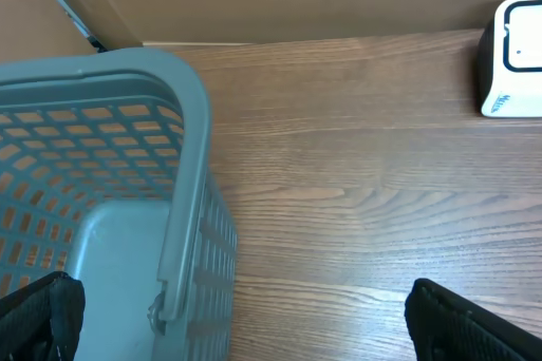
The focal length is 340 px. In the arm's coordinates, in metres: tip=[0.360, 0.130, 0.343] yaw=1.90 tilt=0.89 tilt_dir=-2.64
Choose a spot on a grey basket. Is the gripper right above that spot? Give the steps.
Grey basket: pixel (51, 150)
Spot straight below the gripper: (302, 317)
Error right in the picture: about -0.243 m
Error up in the picture: about 0.160 m
Picture right, in the arm's axes = (cos(yaw), sin(yaw)) = (cos(1.90), sin(1.90)) = (-0.323, 0.946)
Picture up, in the arm's axes = (-sin(yaw), cos(yaw)) = (-0.946, -0.323)
Move = error right * picture right + error up * picture up = -0.243 * (-0.323, 0.946) + 0.160 * (-0.946, -0.323) = (-0.073, -0.282) m
Target = tip + move = (0.360, 0.130) + (-0.073, -0.282) = (0.287, -0.152) m
Distance to move = sqrt((-0.073)^2 + (-0.282)^2) = 0.291 m
Lined up (within 0.02 m)? 0.291 >= 0.02, so no
